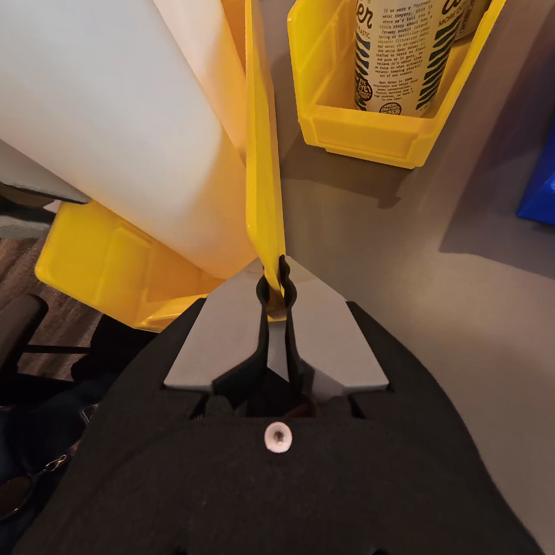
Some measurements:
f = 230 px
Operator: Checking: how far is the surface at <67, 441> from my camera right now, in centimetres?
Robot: 25.1
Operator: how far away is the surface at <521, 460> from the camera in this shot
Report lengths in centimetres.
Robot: 12.5
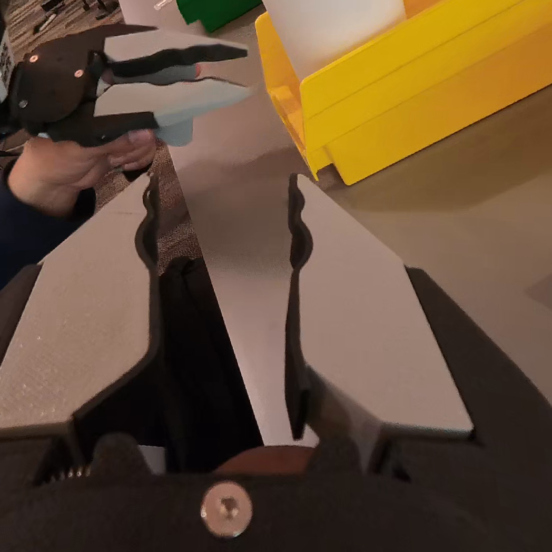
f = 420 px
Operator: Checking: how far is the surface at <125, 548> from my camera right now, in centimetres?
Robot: 4.9
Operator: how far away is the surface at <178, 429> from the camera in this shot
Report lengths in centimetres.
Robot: 43.5
